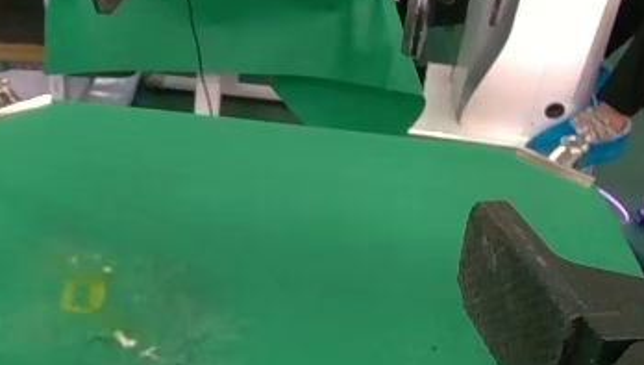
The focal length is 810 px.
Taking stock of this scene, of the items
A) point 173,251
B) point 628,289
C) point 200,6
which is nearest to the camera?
point 628,289

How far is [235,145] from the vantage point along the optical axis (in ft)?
2.621

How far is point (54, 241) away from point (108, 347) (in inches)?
4.91

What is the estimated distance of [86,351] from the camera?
534mm

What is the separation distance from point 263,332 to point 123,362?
4.19 inches

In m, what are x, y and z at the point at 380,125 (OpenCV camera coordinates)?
(0.096, -0.103, 1.493)

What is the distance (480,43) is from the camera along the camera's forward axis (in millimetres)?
2177

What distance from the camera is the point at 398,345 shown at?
23.73 inches

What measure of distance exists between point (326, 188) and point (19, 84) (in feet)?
4.174

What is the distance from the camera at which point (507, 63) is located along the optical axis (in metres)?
2.100

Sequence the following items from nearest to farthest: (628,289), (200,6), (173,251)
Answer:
(628,289), (173,251), (200,6)

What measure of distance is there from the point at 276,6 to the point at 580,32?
0.929 m

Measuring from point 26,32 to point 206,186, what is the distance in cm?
126.4

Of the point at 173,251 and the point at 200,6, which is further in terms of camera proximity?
the point at 200,6

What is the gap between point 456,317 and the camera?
25.26 inches

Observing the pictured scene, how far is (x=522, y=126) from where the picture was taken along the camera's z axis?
218.3 centimetres

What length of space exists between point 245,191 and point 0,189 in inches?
8.61

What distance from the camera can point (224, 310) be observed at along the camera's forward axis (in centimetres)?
59.8

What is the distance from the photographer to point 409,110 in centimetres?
147.4

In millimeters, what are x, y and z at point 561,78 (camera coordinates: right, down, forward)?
(562, -252, 2110)

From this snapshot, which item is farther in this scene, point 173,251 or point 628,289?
point 173,251

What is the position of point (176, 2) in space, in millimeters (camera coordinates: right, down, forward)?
(-255, -315, 1390)
